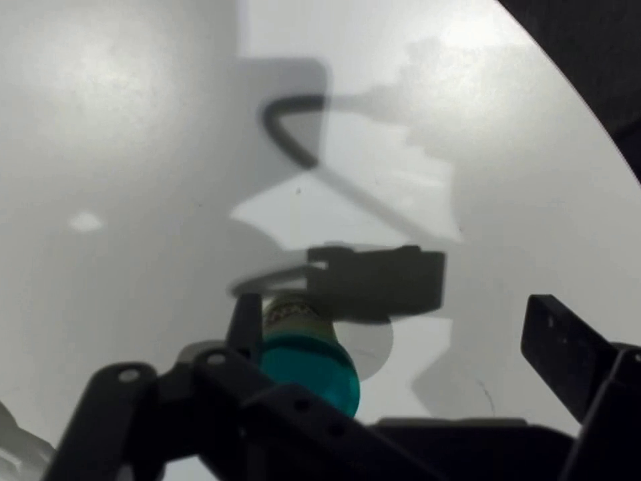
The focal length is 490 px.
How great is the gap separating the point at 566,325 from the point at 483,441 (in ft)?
0.20

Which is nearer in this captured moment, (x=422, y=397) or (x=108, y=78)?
(x=108, y=78)

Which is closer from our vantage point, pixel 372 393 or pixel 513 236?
pixel 513 236

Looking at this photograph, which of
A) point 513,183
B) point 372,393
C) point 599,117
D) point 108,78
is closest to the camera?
point 108,78

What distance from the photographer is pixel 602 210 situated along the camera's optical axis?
0.23 metres

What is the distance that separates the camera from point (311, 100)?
8.28 inches

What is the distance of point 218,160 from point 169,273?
0.06 metres

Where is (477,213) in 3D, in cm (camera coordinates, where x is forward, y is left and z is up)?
(22.9, -7.2, 1.2)

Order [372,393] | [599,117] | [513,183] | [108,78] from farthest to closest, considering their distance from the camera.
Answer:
[599,117]
[372,393]
[513,183]
[108,78]

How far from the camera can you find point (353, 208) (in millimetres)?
226

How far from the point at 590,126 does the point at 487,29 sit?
0.06m

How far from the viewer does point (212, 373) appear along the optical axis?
0.11 meters

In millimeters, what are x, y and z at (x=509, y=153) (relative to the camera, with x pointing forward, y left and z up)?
(221, -84, 39)

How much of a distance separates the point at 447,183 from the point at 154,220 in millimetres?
134

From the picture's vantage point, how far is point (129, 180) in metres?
0.22

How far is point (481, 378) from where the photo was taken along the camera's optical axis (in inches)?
10.02

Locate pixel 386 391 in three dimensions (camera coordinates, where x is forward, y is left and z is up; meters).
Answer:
(0.255, -0.034, -0.078)

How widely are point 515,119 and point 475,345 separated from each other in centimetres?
11.1

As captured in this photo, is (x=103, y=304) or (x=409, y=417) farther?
(x=409, y=417)

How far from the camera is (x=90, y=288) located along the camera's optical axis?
0.757 feet

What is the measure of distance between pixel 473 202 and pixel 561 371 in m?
0.10

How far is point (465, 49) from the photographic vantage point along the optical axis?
0.21 metres

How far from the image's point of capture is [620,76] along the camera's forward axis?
0.99 meters
